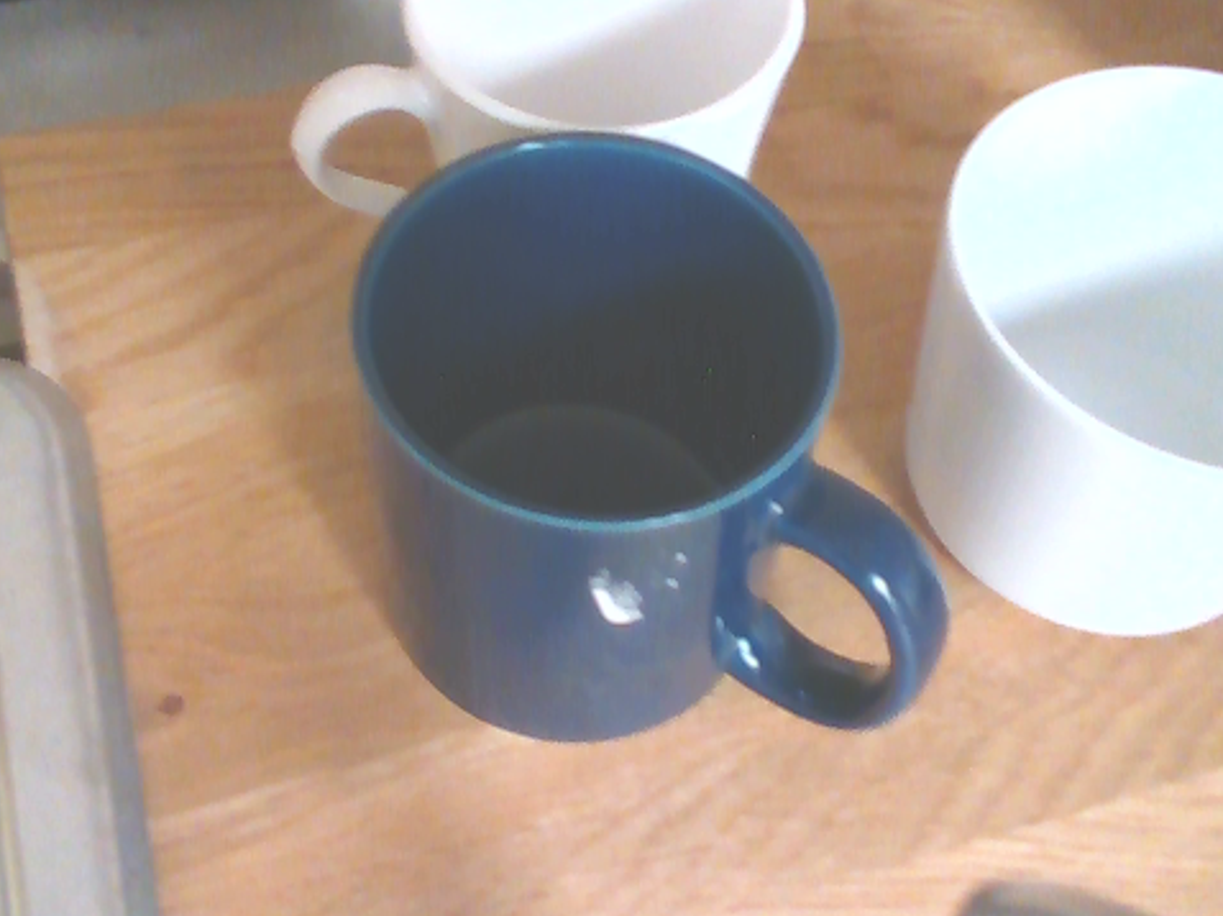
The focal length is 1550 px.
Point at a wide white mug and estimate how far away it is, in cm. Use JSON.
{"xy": [1157, 344], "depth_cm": 35.5}
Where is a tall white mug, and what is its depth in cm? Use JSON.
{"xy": [594, 1], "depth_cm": 34.8}
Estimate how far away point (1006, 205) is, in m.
0.327
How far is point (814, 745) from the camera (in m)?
0.315
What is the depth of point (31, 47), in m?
0.518
